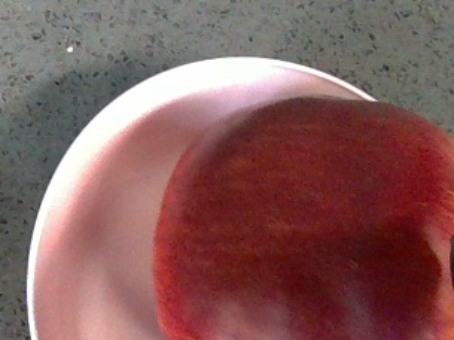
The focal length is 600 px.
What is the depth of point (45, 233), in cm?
14.6
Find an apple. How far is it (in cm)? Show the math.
Location: (313, 213)
Endpoints: (153, 261), (449, 276)
Span in the image = sqrt((449 - 153)^2 + (276 - 261)^2) = 296 px
Physical span: about 5.6 cm
Distance from the camera = focal length * physical span / span in the image = 600 * 5.6 / 296 = 11.4 cm
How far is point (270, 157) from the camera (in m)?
0.12
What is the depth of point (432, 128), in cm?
12.4
